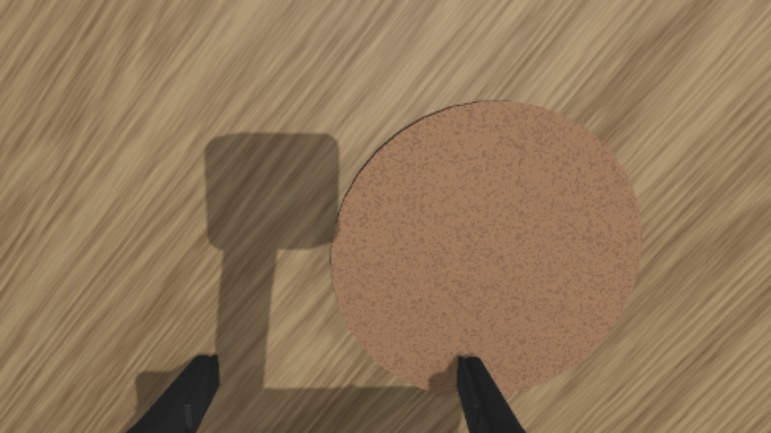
Which way, and how far, should the hand shift sideways to be centered on the coaster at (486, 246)?
(A) 4.5 centimetres to the right
(B) 4.5 centimetres to the left
A

Relative to the gripper, how far over to the left or right is the surface at (391, 102)?
1.6 centimetres to the right

does the tool need to go right to center on the surface at (673, 294)
(A) No
(B) Yes
B

